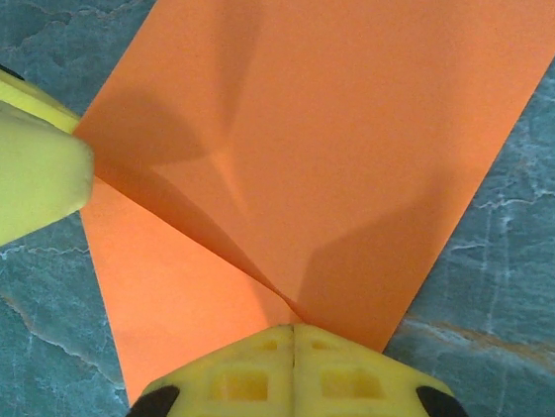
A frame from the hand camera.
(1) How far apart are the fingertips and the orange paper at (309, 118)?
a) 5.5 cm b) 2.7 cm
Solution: a)
